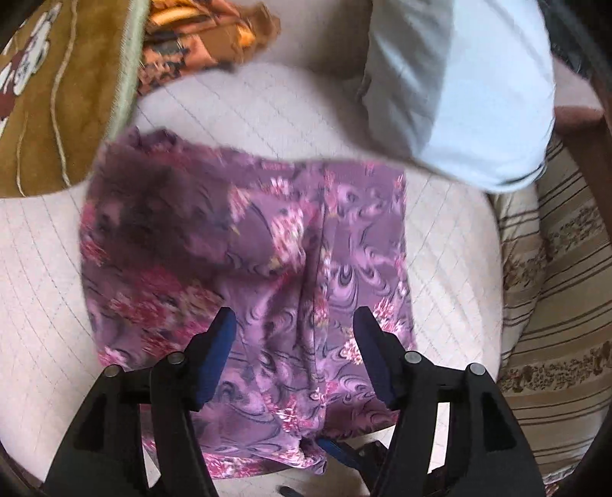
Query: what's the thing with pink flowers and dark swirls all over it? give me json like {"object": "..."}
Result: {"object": "folded floral cloth"}
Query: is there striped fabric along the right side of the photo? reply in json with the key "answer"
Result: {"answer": "yes"}
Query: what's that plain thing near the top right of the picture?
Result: a light blue pillow
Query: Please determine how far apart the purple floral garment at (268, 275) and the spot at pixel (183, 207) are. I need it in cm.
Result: I get 8.1 cm.
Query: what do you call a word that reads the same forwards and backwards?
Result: a palindrome
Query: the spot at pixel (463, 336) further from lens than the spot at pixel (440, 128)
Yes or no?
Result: Yes
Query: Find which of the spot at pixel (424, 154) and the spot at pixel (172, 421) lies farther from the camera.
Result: The spot at pixel (424, 154) is further.
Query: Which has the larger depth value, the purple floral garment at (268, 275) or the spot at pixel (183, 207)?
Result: The purple floral garment at (268, 275) is further away.
